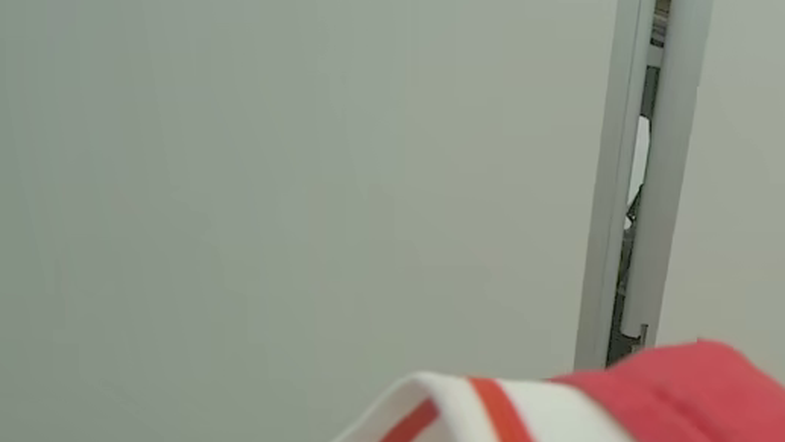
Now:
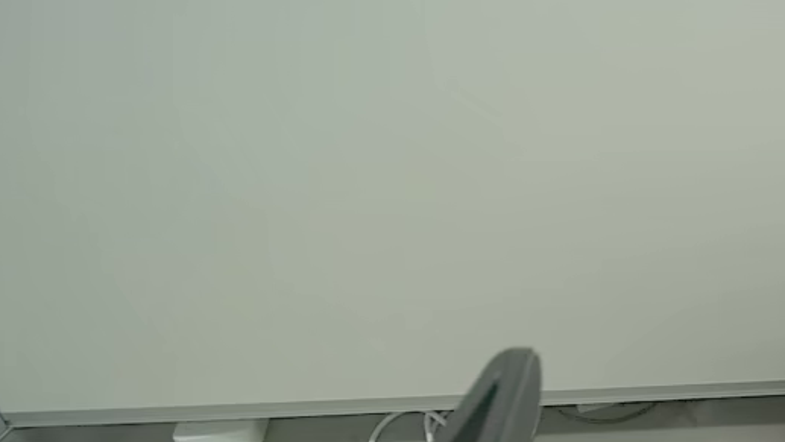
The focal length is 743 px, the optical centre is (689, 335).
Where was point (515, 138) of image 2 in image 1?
[203, 437]
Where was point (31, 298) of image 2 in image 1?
out of view
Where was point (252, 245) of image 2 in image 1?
out of view
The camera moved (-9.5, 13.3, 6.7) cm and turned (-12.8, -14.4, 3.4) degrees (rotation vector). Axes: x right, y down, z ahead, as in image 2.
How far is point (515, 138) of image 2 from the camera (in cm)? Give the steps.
Same point in image 1: (203, 437)
Lens distortion: small
With the camera's turn undone = (203, 437) rotated by (12.8, 14.4, -3.4) degrees = (441, 287)
Parallax in y = 287 - 138 = 149 px
Pixels from centre = 287 - 335 = -48 px
Depth = (focal length · move down - pixels from centre · move ahead) / parallax = (743 · 13.3 - (-48) · 6.7) / 149 = (9881.9 - (-321.6)) / 149 = 10203.5 / 149 = 68.5 cm
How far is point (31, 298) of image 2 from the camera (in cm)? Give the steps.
Same point in image 1: out of view, so can't triangulate
Depth by eye ≈ 73.3 cm
